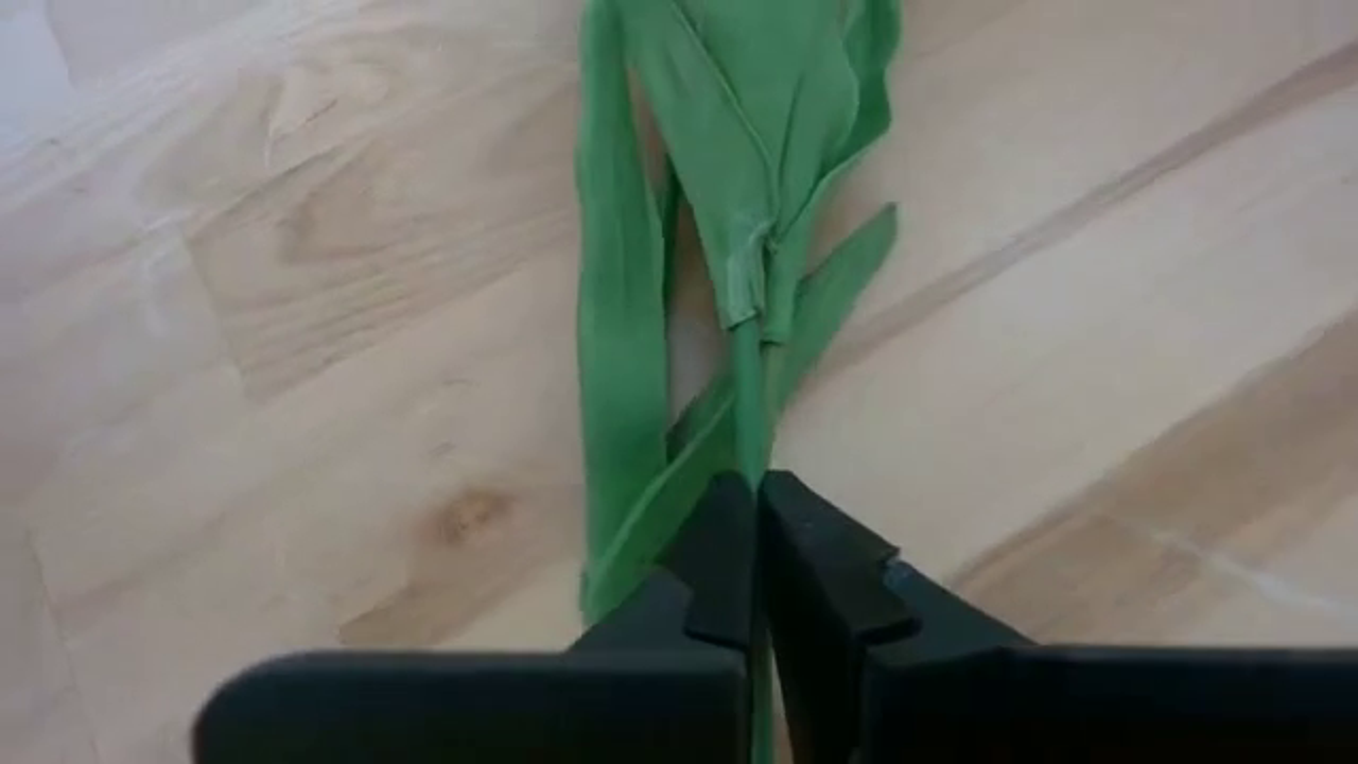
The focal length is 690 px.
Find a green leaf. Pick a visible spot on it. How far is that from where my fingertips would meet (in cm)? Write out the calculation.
Where the fingertips would meet: pixel (748, 509), depth ≈ 11.0 cm
Green leaf: pixel (620, 319), depth ≈ 12.7 cm
Forward = object depth − fingertip depth = 12.7 − 11.0 = 1.7 cm
Right of the fingertips ≈ -2.2 cm
Down from the fingertips ≈ -3.2 cm
Total distance = √(forward² + right² + down²) = √(1.7² + (-2.2)² + (-3.2)²) = 4.2 cm
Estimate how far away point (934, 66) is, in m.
0.152
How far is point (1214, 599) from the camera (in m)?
0.120
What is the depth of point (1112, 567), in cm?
12.2
